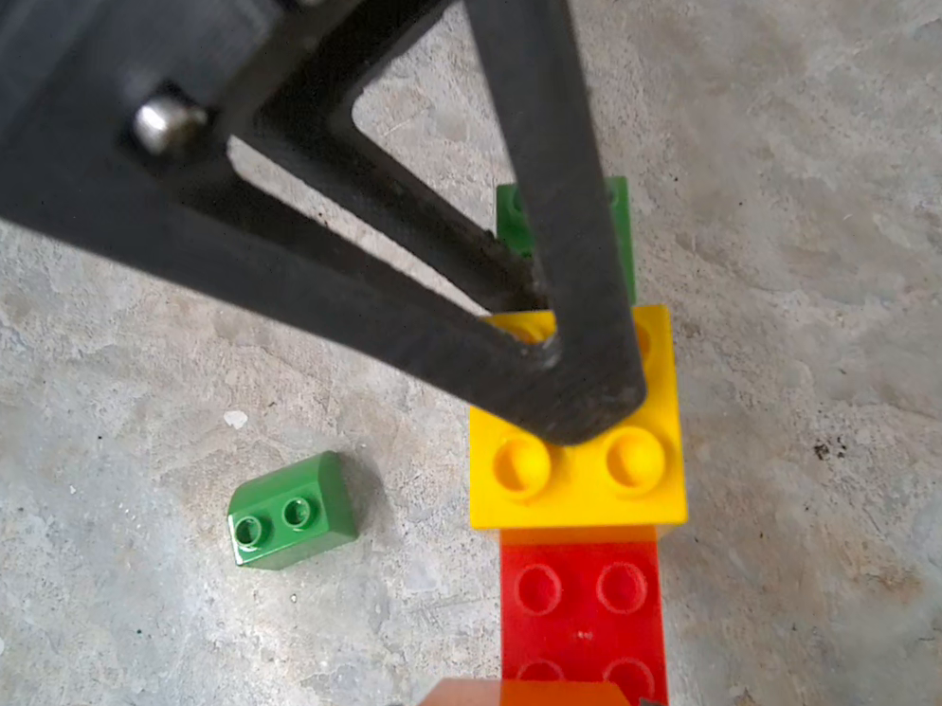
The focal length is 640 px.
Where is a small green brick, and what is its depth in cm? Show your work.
Position in the image: (288, 509)
Edges: (273, 472), (305, 557)
Size in pixels = sqrt((305 - 273)^2 + (557 - 472)^2) = 91 px
True size ≈ 2.8 cm
Depth = focal length * true size / size in pixels = 640 * 2.8 / 91 = 19.7 cm
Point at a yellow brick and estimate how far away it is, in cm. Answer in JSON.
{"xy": [610, 481], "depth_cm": 9.6}
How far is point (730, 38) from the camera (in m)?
0.284
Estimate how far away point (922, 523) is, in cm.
21.8
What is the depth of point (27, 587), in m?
0.237
